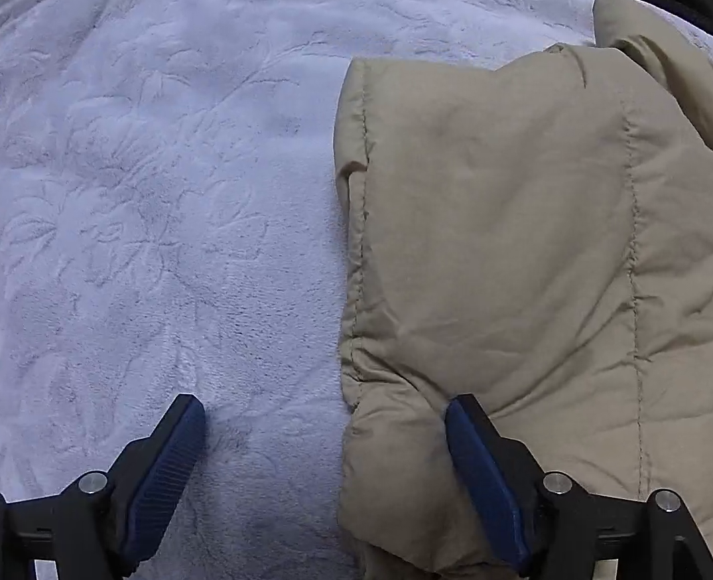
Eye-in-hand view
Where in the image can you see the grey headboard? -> No grey headboard in view, so I can't say.
